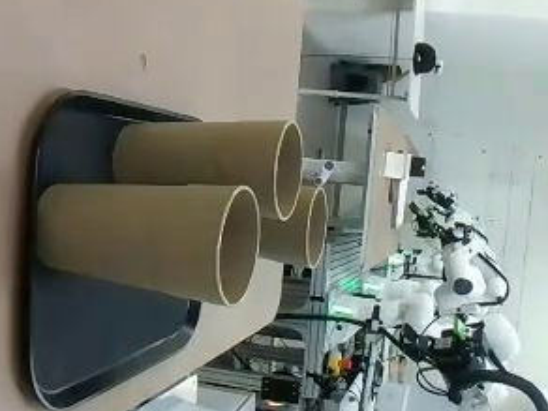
[request] Please report the distance between the lens and the point at [526, 199]. No need to be exact.
[reply] around 4.6 m
[request] Please report the distance between the lens and the point at [481, 45]. No need to be exact.
[reply] around 4.4 m
[request] Please report the distance between the lens and the point at [211, 126]. No need to be exact.
[reply] around 0.6 m
